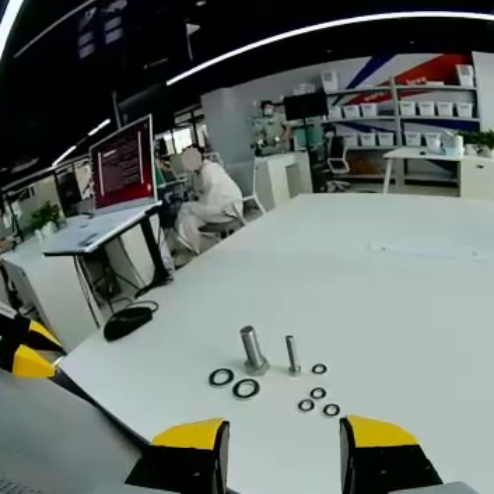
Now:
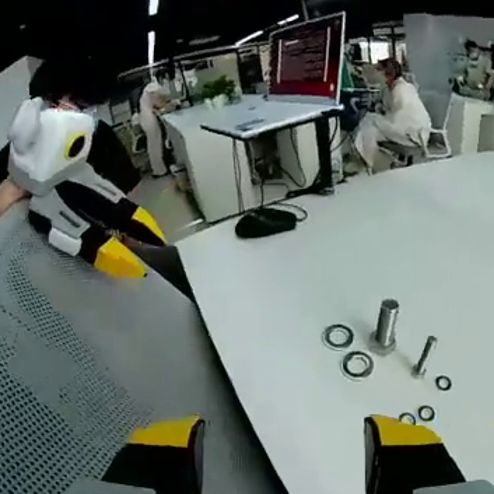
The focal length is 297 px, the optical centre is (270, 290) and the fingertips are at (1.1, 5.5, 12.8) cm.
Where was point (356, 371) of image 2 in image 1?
[247, 393]
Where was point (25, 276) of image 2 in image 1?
out of view
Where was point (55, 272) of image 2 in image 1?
out of view
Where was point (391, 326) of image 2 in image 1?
[256, 347]
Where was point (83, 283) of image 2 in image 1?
[5, 392]
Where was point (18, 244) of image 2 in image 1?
out of view
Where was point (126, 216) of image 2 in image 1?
[24, 328]
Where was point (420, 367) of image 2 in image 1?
[294, 366]
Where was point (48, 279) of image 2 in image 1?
out of view
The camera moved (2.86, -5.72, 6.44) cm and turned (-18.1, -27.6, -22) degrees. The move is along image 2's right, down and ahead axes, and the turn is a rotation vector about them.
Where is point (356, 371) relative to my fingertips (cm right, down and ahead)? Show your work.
Match in image 1: (247, 393)
Lens distortion: small
Corrected for the turn = (247, 393) rotated by (18.1, 27.6, 22) degrees = (371, 311)
Parallax in y = 311 - 371 = -60 px
Pixels from centre = 311 - 290 = 21 px
Depth = (focal length * move down - pixels from centre * move ahead) / parallax = (297 * (-5.72) - 21 * 6.44) / (-60) = (-1698.84 - 135.24) / (-60) = -1834.08 / (-60) = 30.6 cm
Right of the camera ≈ 9.4 cm
Down from the camera ≈ 8.8 cm
From the fingertips = (right, down, depth) - fingertips = (9.4, 8.8, 30.6) - (1.1, 5.5, 12.8) = (8.3, 3.3, 17.8) cm
Would the fingertips close on that exact spot? no
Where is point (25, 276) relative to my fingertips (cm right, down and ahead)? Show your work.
Match in image 1: out of view, so can't triangulate
Depth ≈ 18.0 cm
Right of the camera ≈ -19.9 cm
Down from the camera ≈ -1.2 cm
From the fingertips = (right, down, depth) - fingertips = (-19.9, -1.2, 18.0) - (1.1, 5.5, 12.8) = (-21.0, -6.7, 5.2) cm
Would the fingertips close on that exact spot? no
